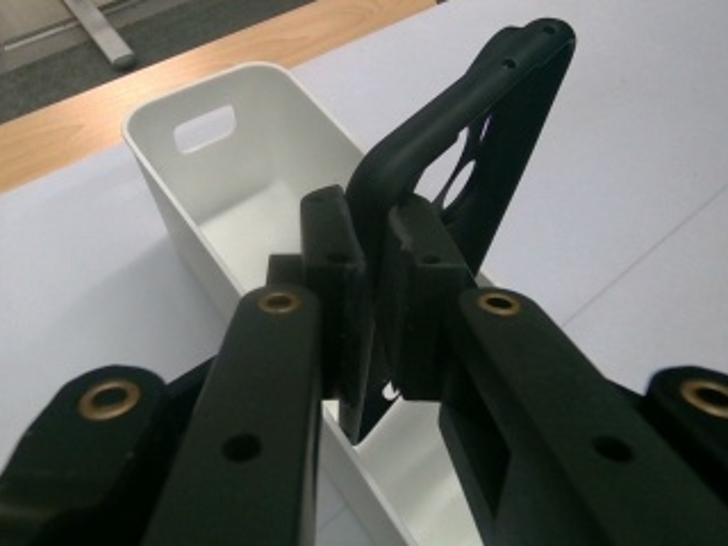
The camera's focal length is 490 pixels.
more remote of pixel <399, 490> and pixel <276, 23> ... Pixel <276, 23>
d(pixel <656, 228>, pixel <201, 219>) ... 32 cm
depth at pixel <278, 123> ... 30 cm
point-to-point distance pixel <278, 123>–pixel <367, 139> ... 10 cm
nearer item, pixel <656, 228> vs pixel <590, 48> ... Pixel <656, 228>
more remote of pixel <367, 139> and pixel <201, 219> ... Pixel <367, 139>
